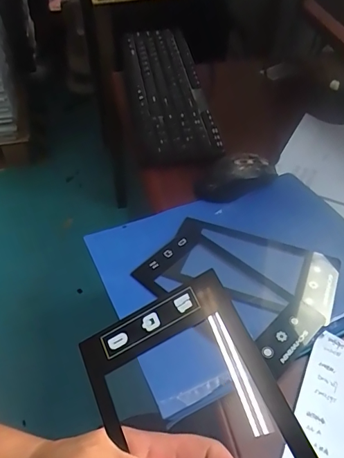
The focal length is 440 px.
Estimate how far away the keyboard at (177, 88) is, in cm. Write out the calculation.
Endpoints: (148, 30), (186, 163)
True size ≈ 23.5 cm
Apparent size = √((186 - 148)² + (163 - 30)²) = 138 px
Distance from the camera = focal length × true size / apparent size = 440 × 23.5 / 138 = 74.9 cm
